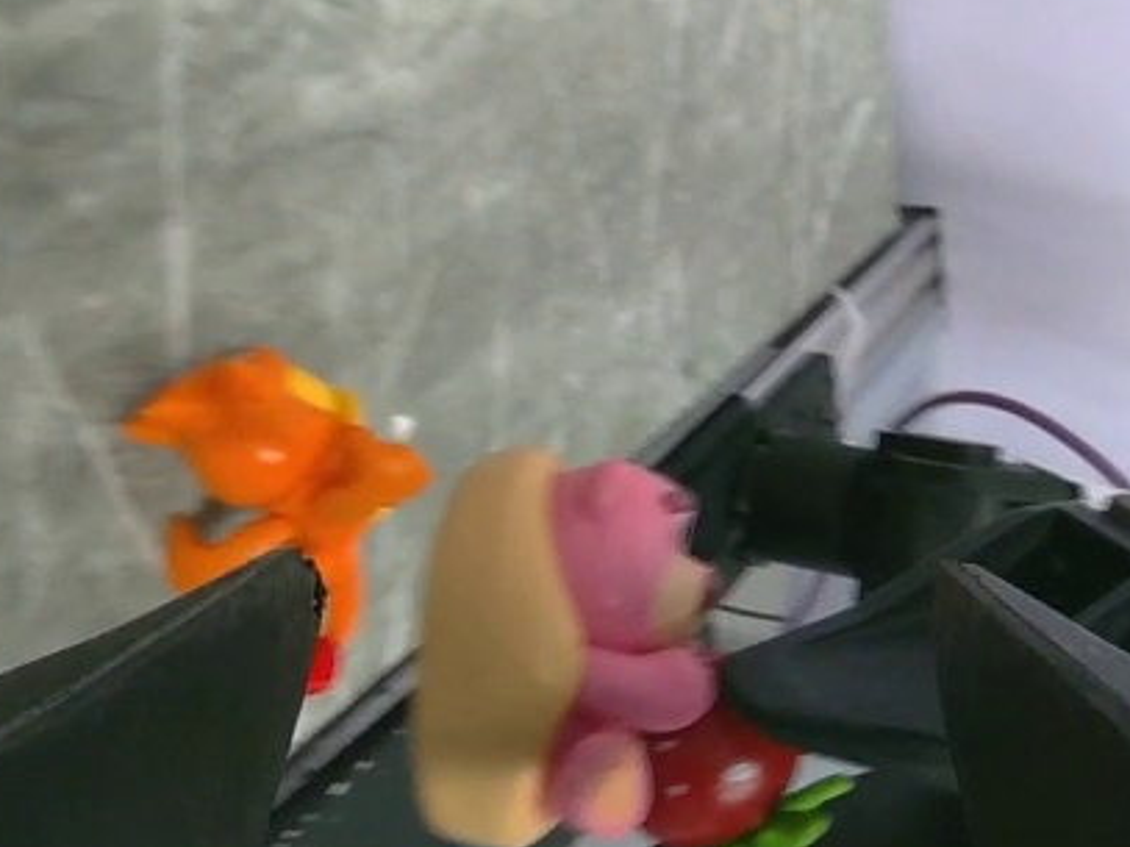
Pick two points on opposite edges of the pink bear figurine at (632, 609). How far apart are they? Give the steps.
Real size ≈ 5.2 cm
Edge pixels: (628, 832), (635, 465)
Size in the image = sqrt((635 - 628)^2 + (832 - 465)^2) = 367 px
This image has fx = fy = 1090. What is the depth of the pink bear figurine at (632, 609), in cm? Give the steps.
Distance from the camera = focal length * real size / size in the image = 1090 * 5.2 / 367 = 15.4 cm
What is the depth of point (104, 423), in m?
0.26
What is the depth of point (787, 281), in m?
0.57
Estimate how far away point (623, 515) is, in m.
0.16
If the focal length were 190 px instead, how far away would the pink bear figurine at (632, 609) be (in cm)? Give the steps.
Distance from the camera = focal length * real size / size in the image = 190 * 5.2 / 367 = 2.7 cm
